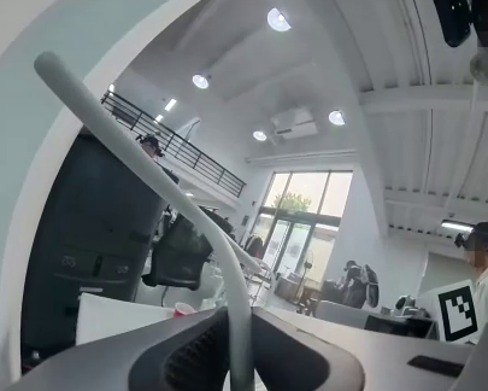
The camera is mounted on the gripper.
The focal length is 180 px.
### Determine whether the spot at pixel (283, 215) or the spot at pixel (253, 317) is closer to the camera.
That's the spot at pixel (253, 317).

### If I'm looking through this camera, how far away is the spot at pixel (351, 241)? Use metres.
Somewhere near 4.23 metres.

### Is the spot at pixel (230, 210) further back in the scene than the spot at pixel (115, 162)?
yes

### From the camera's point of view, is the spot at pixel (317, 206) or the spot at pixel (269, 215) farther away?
Probably the spot at pixel (269, 215).

